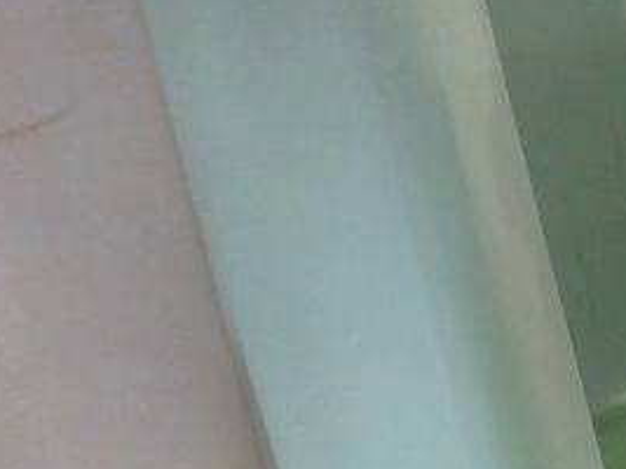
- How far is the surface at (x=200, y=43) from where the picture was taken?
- About 236 mm.
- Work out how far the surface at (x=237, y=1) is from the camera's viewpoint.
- About 200 mm.
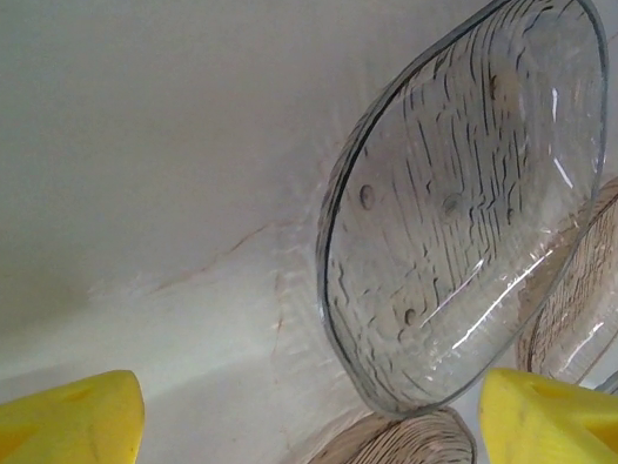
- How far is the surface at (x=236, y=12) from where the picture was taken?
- About 100 mm.
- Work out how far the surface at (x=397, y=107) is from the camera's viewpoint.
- About 140 mm.
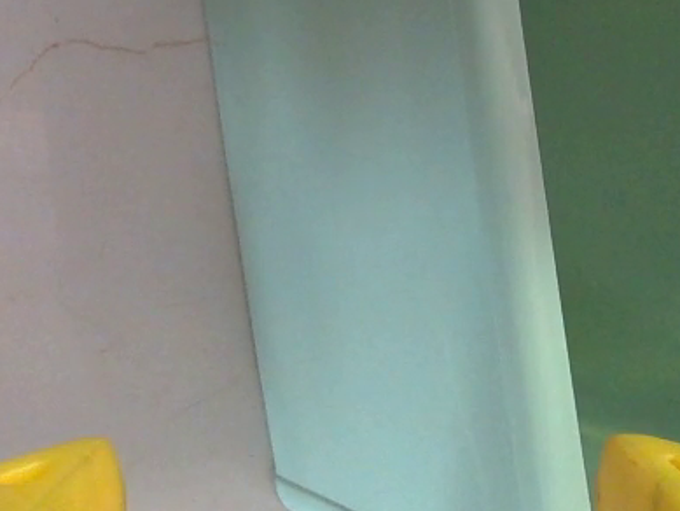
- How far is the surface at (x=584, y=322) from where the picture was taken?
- About 412 mm.
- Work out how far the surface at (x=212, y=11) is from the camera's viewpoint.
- About 304 mm.
